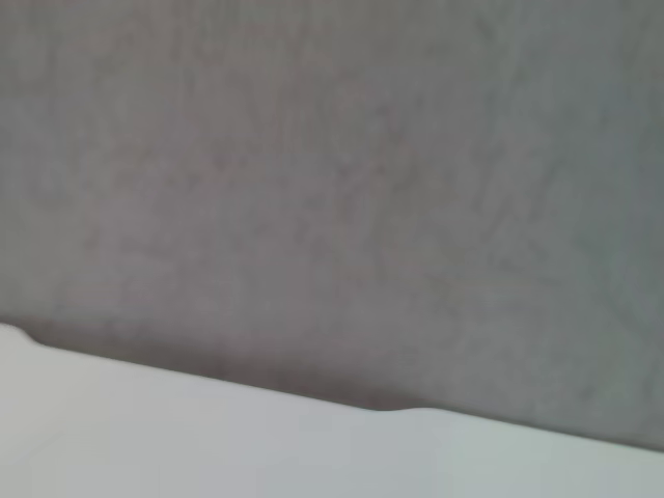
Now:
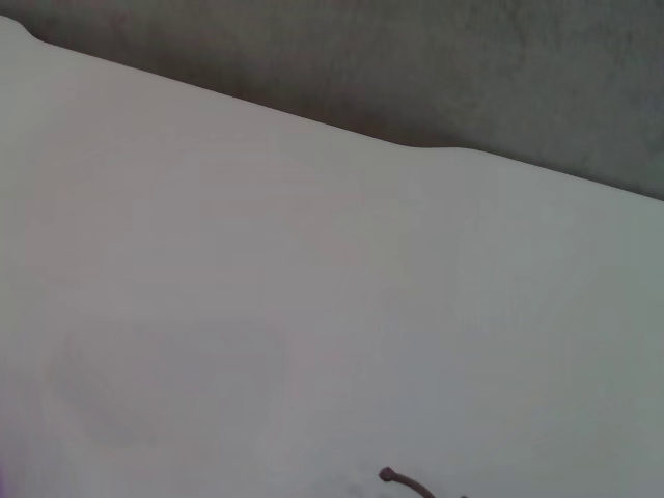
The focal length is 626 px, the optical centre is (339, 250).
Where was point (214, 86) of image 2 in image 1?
[195, 369]
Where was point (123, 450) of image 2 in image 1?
out of view
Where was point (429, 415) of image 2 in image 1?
out of view
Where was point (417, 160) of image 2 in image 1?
[385, 424]
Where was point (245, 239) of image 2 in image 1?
out of view
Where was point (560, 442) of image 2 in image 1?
out of view
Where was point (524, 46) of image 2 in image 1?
[460, 321]
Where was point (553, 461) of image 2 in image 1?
out of view
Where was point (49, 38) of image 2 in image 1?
[45, 340]
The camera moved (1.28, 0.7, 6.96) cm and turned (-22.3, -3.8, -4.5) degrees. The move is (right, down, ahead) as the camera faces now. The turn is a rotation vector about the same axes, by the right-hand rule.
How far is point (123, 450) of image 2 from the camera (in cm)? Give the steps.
In image 1: out of view, so can't triangulate
Depth ~ 26.2 cm
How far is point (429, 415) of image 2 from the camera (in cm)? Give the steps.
In image 1: out of view, so can't triangulate
Depth ~ 29.7 cm
